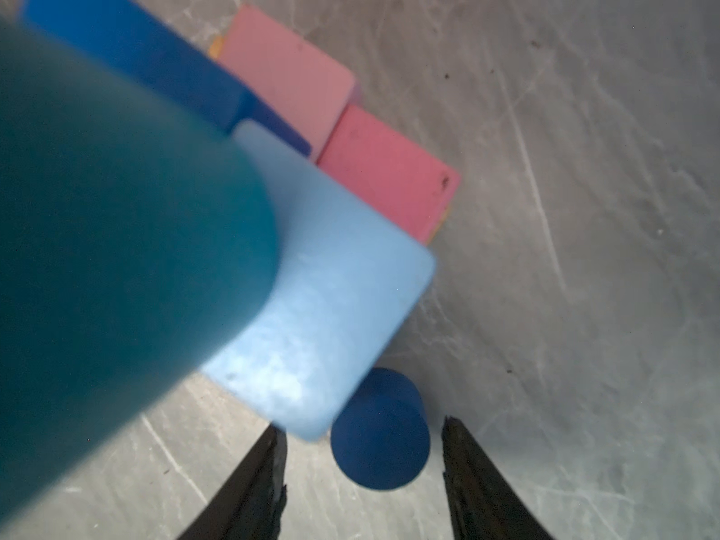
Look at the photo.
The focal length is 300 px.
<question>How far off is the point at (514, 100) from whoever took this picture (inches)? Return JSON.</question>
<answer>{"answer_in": 3}</answer>
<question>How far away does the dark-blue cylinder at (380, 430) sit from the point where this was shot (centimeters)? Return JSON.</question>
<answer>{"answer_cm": 9}</answer>
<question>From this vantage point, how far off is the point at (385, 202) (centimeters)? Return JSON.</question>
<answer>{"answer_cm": 7}</answer>
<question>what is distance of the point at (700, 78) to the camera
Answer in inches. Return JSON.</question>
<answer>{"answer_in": 3}</answer>
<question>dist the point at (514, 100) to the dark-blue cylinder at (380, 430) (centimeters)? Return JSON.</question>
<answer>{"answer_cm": 10}</answer>
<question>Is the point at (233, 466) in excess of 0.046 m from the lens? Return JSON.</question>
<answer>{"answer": true}</answer>
